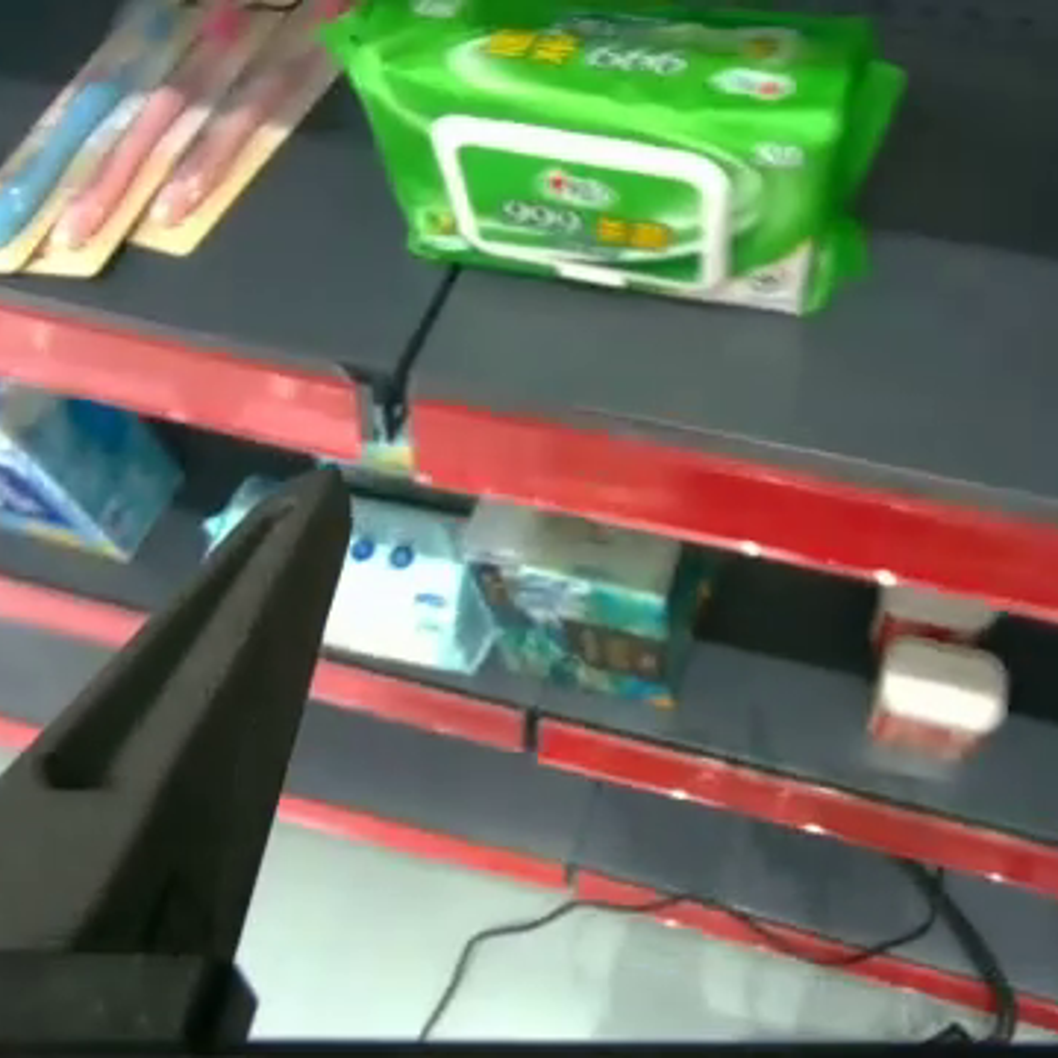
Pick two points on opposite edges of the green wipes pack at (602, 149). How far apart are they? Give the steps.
Real size ≈ 19.1 cm
Endpoints: (373, 133), (868, 168)
Size in pixels = √((868 - 373)² + (168 - 133)²) = 496 px
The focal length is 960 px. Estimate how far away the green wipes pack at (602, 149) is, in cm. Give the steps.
Depth = focal length · real size / size in pixels = 960 · 19.1 / 496 = 37.0 cm
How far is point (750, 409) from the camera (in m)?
0.387
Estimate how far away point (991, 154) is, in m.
0.461
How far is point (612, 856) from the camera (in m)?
1.034
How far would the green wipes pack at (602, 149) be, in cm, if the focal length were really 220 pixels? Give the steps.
Depth = focal length · real size / size in pixels = 220 · 19.1 / 496 = 8.5 cm
